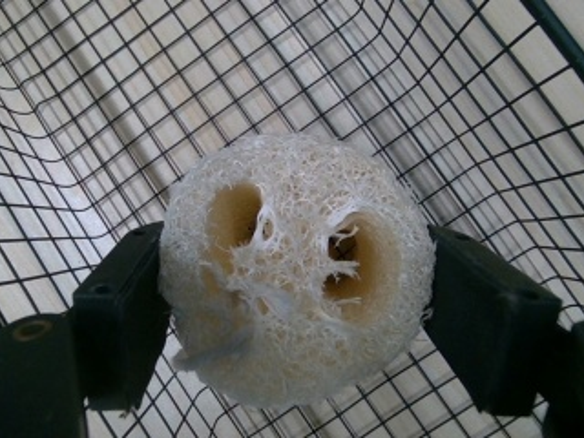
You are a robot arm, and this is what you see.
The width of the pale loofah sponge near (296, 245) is 5.7 centimetres.
